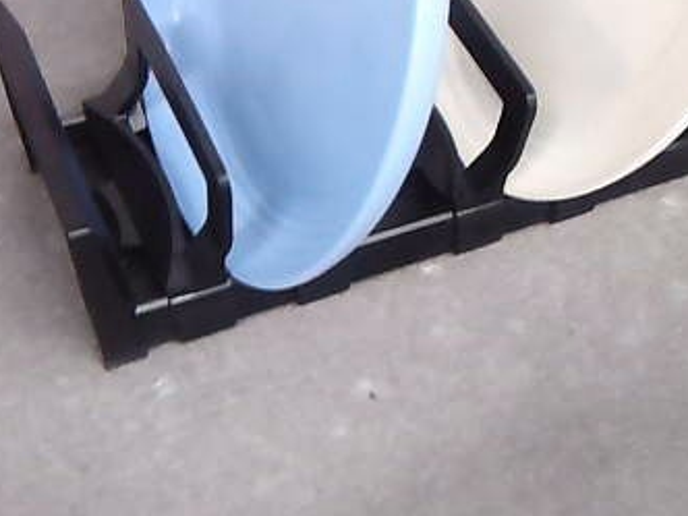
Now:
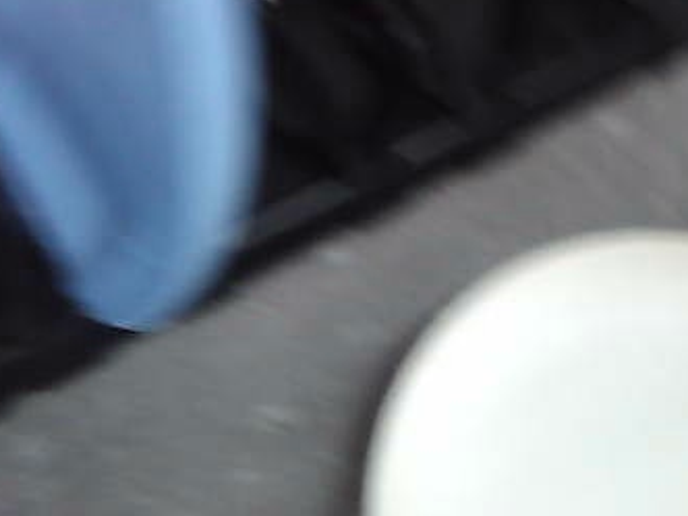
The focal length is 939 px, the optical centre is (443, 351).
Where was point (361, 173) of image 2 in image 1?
[463, 202]
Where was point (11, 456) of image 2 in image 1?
[146, 389]
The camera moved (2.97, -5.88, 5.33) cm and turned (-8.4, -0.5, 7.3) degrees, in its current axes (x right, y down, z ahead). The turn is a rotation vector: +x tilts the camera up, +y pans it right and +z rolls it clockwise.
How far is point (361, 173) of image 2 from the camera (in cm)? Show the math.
In image 1: (463, 202)
Lens distortion: small
Without the rotation = (463, 202) rotated by (8.4, 0.5, -7.3) degrees = (443, 55)
Parallax in y = 55 - 173 = -118 px
Pixels from centre = 55 - 351 = -296 px
Depth = (focal length * move down - pixels from centre * move ahead) / parallax = (939 * (-5.88) - (-296) * 5.33) / (-118) = (-5521.32 - (-1577.68)) / (-118) = -3943.64 / (-118) = 33.4 cm
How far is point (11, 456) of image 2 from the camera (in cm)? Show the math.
In image 1: (146, 389)
Lens distortion: small
Without the rotation = (146, 389) rotated by (8.4, 0.5, -7.3) degrees = (153, 288)
Parallax in y = 288 - 456 = -168 px
Pixels from centre = 288 - 351 = -63 px
Depth = (focal length * move down - pixels from centre * move ahead) / parallax = (939 * (-5.88) - (-63) * 5.33) / (-168) = (-5521.32 - (-335.79)) / (-168) = -5185.53 / (-168) = 30.9 cm
